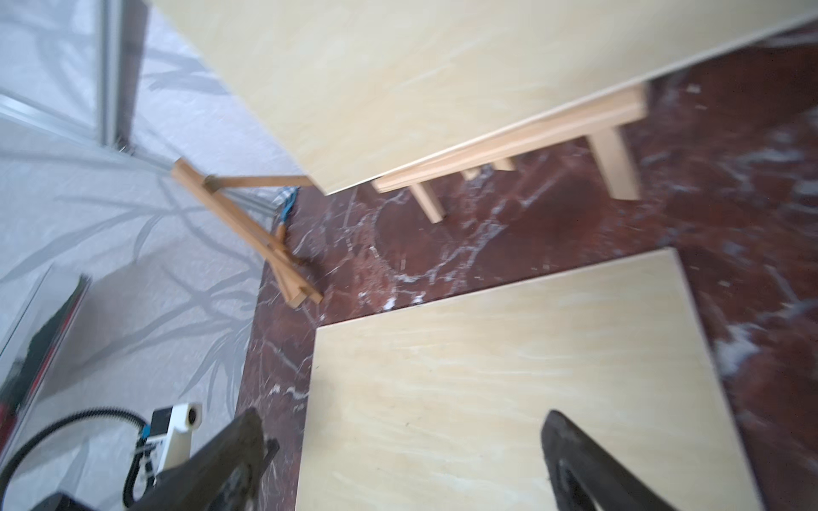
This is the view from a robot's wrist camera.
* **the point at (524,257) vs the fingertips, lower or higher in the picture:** Higher.
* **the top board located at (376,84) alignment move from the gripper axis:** 0.021 m to the left, 0.101 m up.
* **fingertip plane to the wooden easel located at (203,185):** 0.347 m.
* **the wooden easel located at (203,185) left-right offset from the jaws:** 0.286 m to the left.
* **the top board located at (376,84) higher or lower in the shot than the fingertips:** Higher.
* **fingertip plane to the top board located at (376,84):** 0.197 m.
